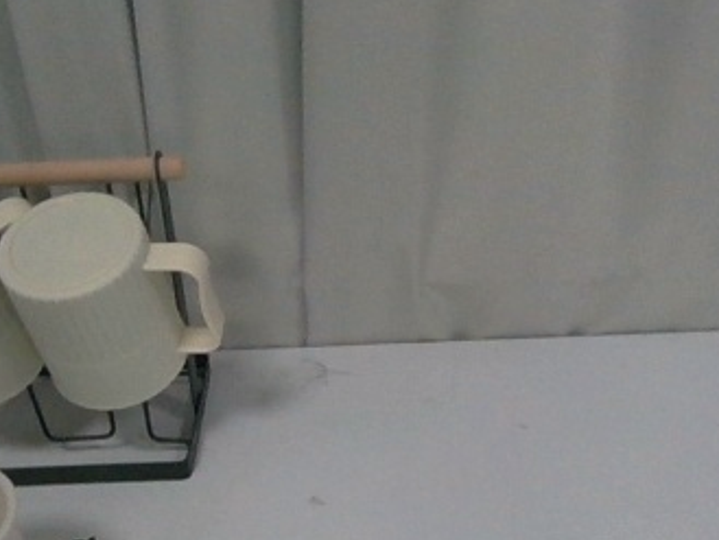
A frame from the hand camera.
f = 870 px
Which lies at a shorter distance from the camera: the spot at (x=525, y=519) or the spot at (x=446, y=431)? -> The spot at (x=525, y=519).
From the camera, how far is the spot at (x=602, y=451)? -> Approx. 532 mm.
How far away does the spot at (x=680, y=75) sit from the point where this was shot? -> Approx. 537 mm.
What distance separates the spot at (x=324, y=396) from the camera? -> Approx. 593 mm.
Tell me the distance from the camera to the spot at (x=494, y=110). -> Approx. 545 mm.
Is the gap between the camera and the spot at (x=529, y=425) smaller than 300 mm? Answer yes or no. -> No.
